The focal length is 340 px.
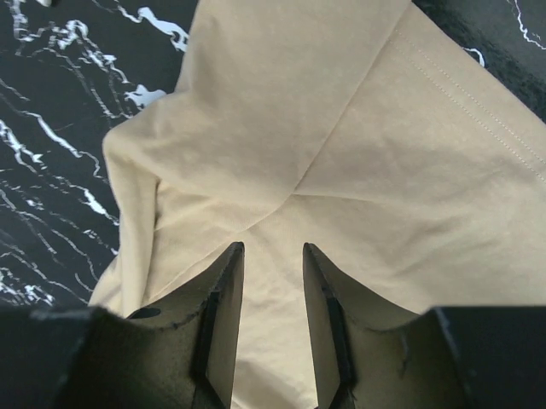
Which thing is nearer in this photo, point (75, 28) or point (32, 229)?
point (75, 28)

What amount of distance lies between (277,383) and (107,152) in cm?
27.5

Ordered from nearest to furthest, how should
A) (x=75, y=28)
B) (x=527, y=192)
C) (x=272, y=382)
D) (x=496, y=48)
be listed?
(x=496, y=48) < (x=527, y=192) < (x=75, y=28) < (x=272, y=382)

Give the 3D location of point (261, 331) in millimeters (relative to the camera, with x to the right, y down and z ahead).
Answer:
(-14, 117, 318)

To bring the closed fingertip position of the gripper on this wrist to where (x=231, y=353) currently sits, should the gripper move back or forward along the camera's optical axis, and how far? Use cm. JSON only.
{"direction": "back", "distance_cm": 4.0}

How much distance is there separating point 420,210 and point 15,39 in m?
0.34

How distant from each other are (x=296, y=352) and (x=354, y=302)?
0.26m

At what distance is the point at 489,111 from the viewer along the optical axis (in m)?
0.19

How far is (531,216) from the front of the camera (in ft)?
0.69

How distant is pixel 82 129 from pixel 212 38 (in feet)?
0.48

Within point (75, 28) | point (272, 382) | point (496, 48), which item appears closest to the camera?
point (496, 48)

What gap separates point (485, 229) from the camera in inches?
8.74

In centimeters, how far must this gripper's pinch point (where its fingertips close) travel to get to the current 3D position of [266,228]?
12.0

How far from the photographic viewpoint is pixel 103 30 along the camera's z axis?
0.797 feet

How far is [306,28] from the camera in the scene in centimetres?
20.2

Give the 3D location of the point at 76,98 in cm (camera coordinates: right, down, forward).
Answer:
(-16.6, -9.1, 27.4)

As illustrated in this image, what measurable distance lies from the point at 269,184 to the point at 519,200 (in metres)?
0.17

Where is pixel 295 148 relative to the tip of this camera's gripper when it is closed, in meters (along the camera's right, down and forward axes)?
(0.015, -0.061, 0.086)

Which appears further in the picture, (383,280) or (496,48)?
(383,280)

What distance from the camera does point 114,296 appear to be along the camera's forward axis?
356 millimetres

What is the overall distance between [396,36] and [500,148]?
0.09 m

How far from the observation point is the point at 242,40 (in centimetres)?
21.5

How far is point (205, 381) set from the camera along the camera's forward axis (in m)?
0.07

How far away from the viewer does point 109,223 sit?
0.32 meters

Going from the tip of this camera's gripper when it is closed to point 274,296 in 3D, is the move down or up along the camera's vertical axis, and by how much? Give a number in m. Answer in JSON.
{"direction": "down", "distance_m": 0.059}

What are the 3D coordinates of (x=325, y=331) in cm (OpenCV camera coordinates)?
(1.3, 3.2, 8.6)

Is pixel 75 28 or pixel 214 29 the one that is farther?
pixel 75 28
